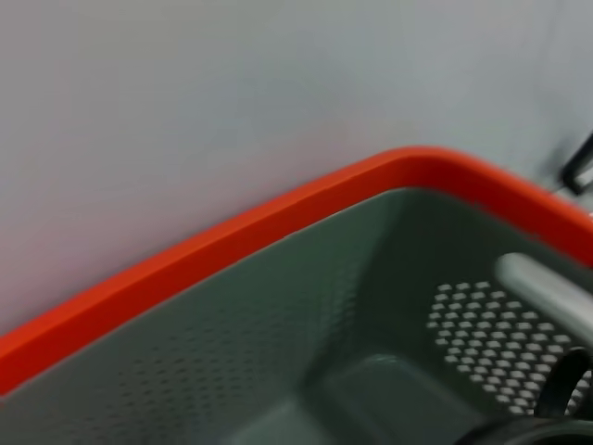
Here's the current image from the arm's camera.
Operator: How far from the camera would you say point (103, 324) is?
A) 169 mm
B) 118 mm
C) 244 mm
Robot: C
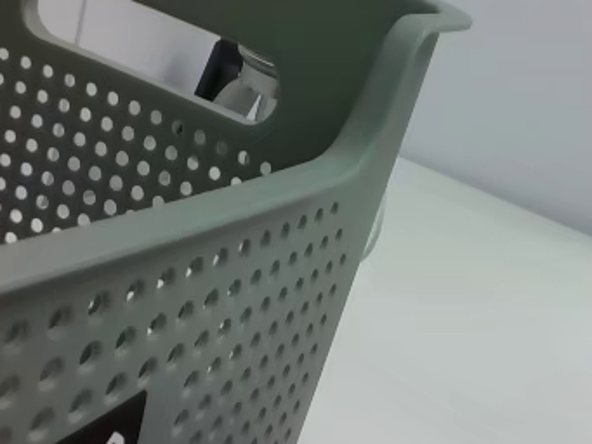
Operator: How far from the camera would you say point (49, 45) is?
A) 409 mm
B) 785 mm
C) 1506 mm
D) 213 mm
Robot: A
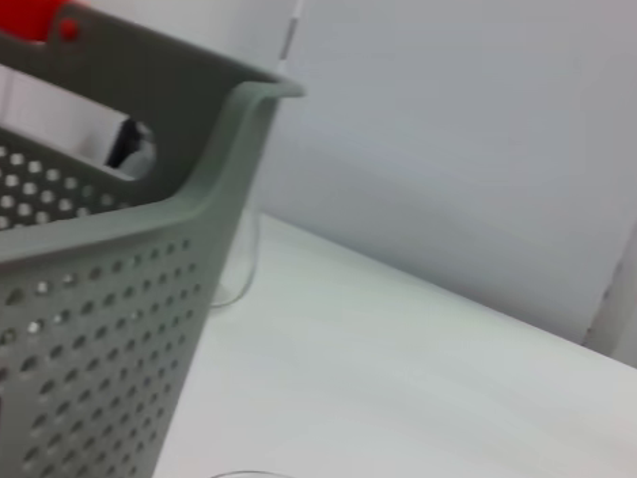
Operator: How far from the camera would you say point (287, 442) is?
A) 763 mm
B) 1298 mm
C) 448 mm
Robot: C
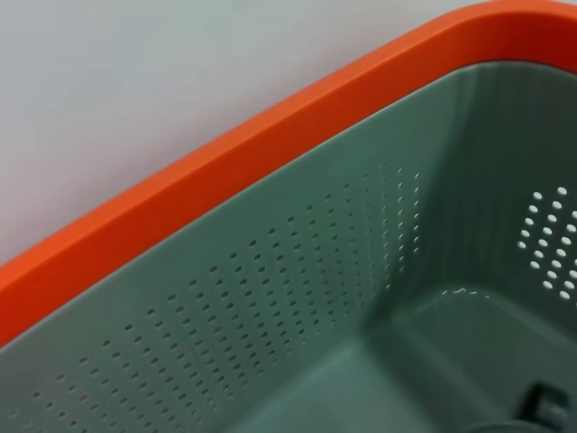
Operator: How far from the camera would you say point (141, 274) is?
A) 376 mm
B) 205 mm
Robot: B
